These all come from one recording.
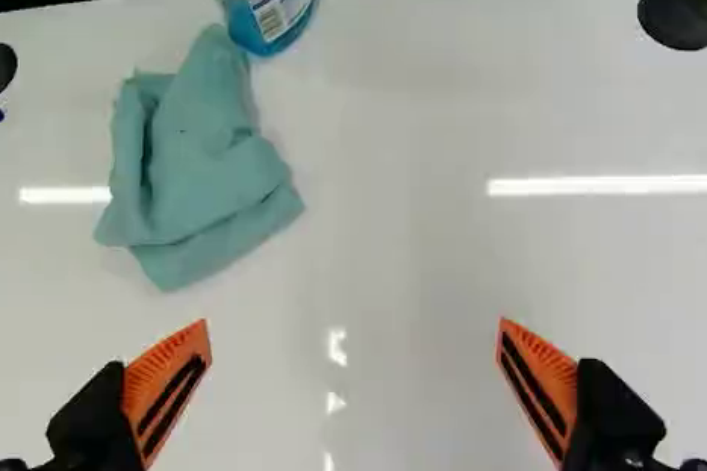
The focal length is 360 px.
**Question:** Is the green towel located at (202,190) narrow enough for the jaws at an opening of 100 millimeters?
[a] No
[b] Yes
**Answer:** a

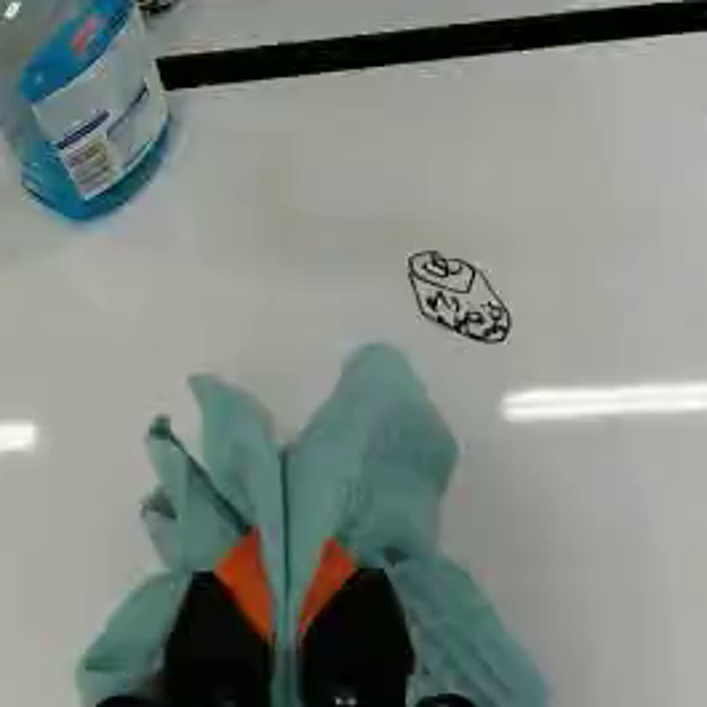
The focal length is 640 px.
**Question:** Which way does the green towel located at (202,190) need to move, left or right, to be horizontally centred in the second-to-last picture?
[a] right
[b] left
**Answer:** a

